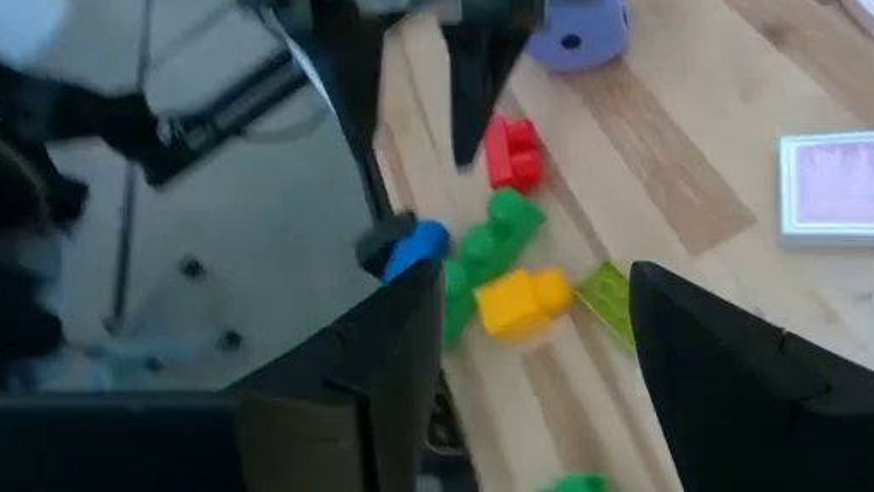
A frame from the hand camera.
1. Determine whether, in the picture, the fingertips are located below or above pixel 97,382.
Above.
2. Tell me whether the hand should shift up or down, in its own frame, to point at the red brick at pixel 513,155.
Down.
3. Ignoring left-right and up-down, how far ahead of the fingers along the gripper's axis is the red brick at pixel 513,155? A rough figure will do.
31 centimeters.
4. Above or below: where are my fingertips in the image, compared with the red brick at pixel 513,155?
Below.
